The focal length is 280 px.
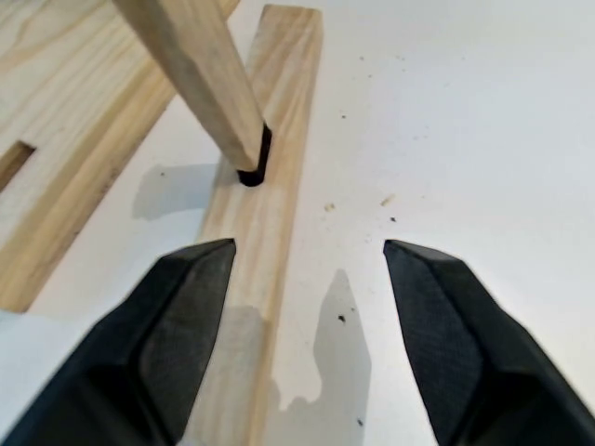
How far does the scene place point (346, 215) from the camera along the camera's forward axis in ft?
0.457

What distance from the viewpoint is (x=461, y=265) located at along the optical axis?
0.070m

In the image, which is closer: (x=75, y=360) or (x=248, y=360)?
(x=75, y=360)

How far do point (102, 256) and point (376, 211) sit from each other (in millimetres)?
134

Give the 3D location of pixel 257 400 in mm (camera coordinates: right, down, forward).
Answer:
(-14, 54, 93)

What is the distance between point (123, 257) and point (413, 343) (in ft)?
0.428

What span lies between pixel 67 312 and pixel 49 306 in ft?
0.033

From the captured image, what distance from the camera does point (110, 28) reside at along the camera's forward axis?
0.166m

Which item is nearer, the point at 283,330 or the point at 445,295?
the point at 445,295

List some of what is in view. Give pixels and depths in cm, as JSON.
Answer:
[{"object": "peg", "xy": [201, 66], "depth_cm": 7.3}]

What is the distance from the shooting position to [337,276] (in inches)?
5.01

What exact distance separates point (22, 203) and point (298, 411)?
145mm

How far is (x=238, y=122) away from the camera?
9.8cm

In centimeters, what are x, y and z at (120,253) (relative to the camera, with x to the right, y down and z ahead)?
(-8.7, 0.8, 13.6)

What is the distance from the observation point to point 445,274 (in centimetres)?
6.7

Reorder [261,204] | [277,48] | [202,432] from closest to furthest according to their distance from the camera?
[202,432], [261,204], [277,48]

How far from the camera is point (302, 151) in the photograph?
14.7 cm

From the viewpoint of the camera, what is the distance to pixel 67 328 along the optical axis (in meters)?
0.124
